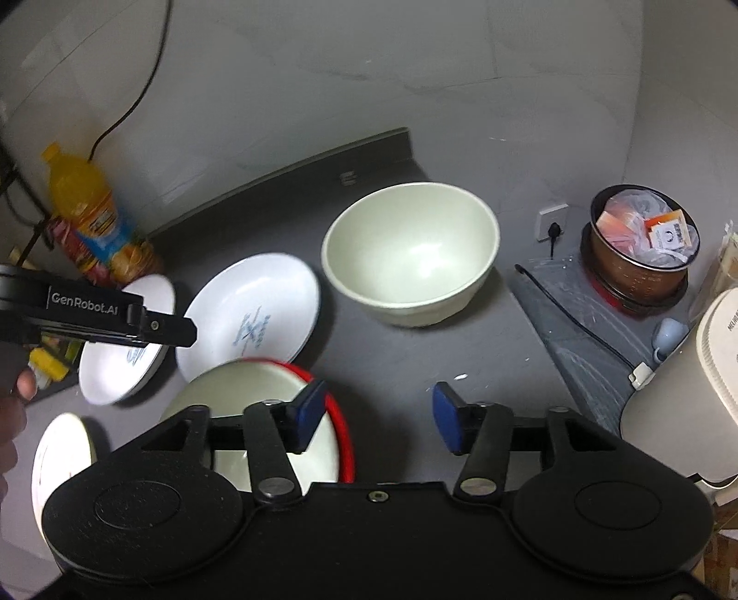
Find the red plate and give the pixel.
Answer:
[343, 424]

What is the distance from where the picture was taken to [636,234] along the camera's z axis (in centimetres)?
40.0

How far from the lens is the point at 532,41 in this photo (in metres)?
0.34

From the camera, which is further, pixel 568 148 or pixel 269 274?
pixel 568 148

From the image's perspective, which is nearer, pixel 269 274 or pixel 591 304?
pixel 269 274

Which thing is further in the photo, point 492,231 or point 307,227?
point 307,227

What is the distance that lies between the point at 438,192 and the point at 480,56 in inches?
10.27

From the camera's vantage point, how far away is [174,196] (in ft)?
1.36

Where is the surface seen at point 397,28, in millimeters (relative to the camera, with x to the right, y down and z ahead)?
(26, -340, 312)

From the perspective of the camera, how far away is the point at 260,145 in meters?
0.40

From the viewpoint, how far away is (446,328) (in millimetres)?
281

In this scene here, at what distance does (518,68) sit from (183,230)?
21.64 inches

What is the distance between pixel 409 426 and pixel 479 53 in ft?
1.50

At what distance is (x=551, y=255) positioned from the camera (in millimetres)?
667

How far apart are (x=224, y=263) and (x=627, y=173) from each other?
0.78 metres

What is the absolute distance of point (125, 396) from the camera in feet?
0.91

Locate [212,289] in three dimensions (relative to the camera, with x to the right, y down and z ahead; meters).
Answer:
(-0.177, -0.020, 0.338)

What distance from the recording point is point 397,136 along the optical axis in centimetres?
42.2
